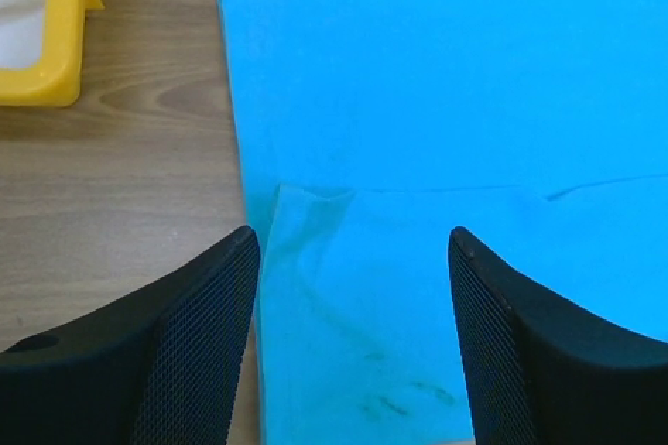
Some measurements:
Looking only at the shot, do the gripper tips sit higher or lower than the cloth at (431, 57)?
lower
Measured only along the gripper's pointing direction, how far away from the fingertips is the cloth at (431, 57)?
173 millimetres
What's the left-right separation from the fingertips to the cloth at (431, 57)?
40 millimetres right
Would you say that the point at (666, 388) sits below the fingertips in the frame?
yes
